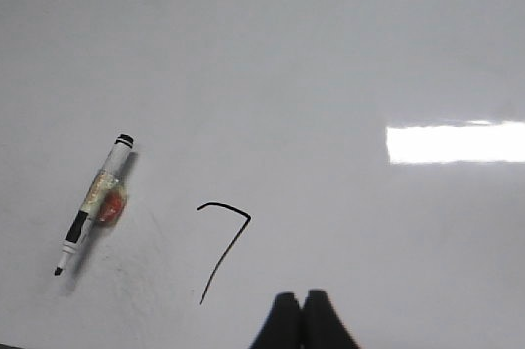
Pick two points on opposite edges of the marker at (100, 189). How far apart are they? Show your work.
Real size ≈ 13.6 cm
Edges: (54, 273), (130, 137)
Size in the image = √((130 - 54)² + (273 - 137)²) = 156 px
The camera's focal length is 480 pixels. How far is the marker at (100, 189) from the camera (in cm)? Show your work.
Depth = focal length × real size / size in the image = 480 × 13.6 / 156 = 41.8 cm
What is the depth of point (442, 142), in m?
0.374
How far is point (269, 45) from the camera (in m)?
0.469
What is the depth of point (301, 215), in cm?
38.9
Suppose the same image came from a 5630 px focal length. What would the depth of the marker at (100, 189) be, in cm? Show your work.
Depth = focal length × real size / size in the image = 5630 × 13.6 / 156 = 490.8 cm
